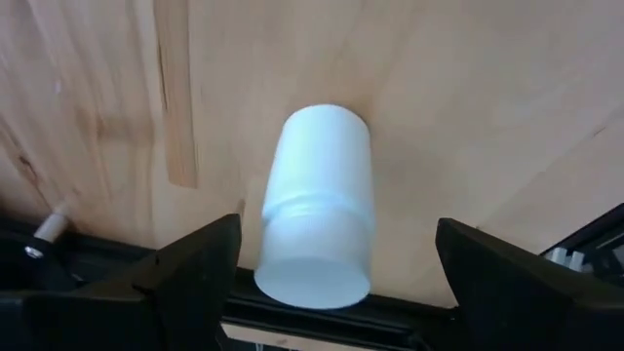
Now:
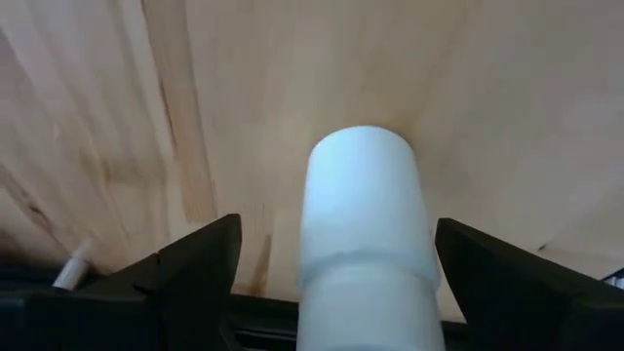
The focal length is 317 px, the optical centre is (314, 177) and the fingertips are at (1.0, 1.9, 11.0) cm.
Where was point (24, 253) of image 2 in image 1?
[7, 204]
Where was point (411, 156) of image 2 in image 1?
[366, 134]
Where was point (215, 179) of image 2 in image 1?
[199, 143]
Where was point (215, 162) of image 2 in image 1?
[201, 127]
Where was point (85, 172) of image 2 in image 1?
[78, 129]
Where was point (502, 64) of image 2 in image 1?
[443, 63]
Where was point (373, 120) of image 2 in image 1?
[339, 101]
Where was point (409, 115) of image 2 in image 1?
[368, 97]
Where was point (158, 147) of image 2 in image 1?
[150, 109]
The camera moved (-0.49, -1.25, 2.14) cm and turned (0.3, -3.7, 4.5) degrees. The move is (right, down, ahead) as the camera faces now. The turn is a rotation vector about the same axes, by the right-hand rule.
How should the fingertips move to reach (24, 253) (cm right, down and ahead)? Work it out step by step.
In image 1: (7, 204)
Lens distortion: small
Without the rotation = (7, 204) rotated by (-0.3, 3.7, -4.5) degrees = (47, 226)
Parallax in y = 226 - 253 = -27 px
Pixels from centre = 226 - 177 = 49 px
Depth = (focal length × move down - pixels from centre × move ahead) / parallax = (317 × (-1.25) - 49 × 2.14) / (-27) = (-396.25 - 104.86) / (-27) = -501.11 / (-27) = 18.6 cm
Right of the camera ≈ -17.2 cm
Down from the camera ≈ 4.5 cm
Offset = (right, down, depth) - fingertips = (-17.2, 4.5, 18.6) - (1.0, 1.9, 11.0) = (-18.2, 2.6, 7.6) cm
Would the fingertips close on that exact spot? no
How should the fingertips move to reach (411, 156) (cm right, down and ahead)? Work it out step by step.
In image 1: (366, 134)
Lens distortion: small
Without the rotation = (366, 134) rotated by (-0.3, 3.7, -4.5) degrees = (384, 130)
Parallax in x = 384 - 411 = -27 px
Pixels from centre = 384 - 314 = 70 px
Depth = (focal length × move right - pixels from centre × move ahead) / parallax = (317 × (-0.49) - 70 × 2.14) / (-27) = (-155.33 - 149.8) / (-27) = -305.13 / (-27) = 11.3 cm
Right of the camera = (x - centre x) × depth / focal length = (411 - 314) × 11.3 / 317 = 3.5 cm
Down from the camera = (y - centre y) × depth / focal length = (156 - 177) × 11.3 / 317 = -0.7 cm
Offset = (right, down, depth) - fingertips = (3.5, -0.7, 11.3) - (1.0, 1.9, 11.0) = (2.5, -2.6, 0.3) cm
Would the fingertips close on that exact spot? no
